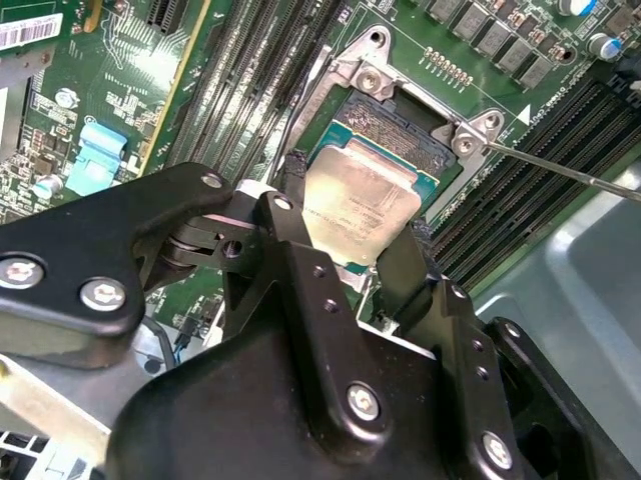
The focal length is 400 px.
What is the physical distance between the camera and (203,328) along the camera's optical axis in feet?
0.766

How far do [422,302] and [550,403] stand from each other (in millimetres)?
44

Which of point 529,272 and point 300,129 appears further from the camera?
point 529,272

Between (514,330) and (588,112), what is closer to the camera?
(514,330)

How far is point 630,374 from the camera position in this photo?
13.3 centimetres

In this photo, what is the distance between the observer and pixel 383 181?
0.140 meters

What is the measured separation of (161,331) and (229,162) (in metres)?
0.107

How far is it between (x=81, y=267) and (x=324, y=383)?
0.043 meters

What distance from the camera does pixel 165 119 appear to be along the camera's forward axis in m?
0.131

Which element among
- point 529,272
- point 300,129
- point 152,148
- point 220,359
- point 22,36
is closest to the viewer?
point 220,359

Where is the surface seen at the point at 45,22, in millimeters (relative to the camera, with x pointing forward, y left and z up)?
(110, 77, 60)

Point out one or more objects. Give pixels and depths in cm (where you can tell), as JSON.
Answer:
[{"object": "thin metal locking lever", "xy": [561, 167]}, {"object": "cpu", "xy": [364, 191], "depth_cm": 14.2}]

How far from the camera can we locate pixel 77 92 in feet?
0.514

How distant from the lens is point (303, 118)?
158mm

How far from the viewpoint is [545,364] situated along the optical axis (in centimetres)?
10.5

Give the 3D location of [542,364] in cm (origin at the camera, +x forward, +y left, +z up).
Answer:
(10.4, -5.9, -3.4)

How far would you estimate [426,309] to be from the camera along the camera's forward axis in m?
0.121

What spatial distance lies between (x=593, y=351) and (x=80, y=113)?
22.2 cm
